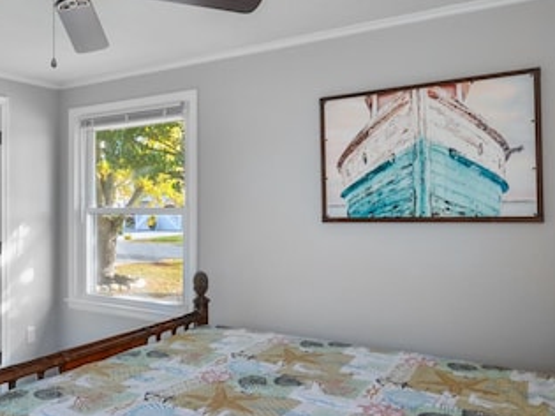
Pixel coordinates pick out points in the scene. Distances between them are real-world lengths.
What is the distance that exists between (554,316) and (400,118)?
3.68 feet

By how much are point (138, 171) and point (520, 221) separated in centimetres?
228

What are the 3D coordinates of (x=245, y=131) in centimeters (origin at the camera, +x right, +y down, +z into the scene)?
(-20, -45, 324)

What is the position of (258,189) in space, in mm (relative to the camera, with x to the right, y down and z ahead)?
(-130, -104, 3201)

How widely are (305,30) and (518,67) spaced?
3.31 feet

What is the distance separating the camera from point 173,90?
347cm

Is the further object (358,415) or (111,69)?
(111,69)

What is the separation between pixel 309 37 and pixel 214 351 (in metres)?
1.75

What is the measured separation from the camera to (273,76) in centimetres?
318

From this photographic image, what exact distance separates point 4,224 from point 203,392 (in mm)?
2283

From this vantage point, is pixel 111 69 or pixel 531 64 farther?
pixel 111 69

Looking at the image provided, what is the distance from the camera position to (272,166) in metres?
3.17

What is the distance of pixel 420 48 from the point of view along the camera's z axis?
287 cm

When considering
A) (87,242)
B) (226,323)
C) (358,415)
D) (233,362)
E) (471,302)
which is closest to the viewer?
(358,415)

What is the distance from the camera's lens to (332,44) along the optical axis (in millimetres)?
3050

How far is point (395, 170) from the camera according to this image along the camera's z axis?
2875 millimetres

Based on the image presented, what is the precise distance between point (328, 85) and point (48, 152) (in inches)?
82.9

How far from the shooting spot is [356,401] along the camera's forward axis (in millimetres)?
1913

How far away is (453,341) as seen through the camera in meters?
2.76

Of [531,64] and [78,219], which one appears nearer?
[531,64]

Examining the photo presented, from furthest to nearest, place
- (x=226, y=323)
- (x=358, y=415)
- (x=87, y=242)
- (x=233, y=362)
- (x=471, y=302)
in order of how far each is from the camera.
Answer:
(x=87, y=242) → (x=226, y=323) → (x=471, y=302) → (x=233, y=362) → (x=358, y=415)

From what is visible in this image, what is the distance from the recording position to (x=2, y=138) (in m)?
3.45

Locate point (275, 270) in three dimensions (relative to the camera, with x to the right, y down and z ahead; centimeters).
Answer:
(-2, 36, 313)
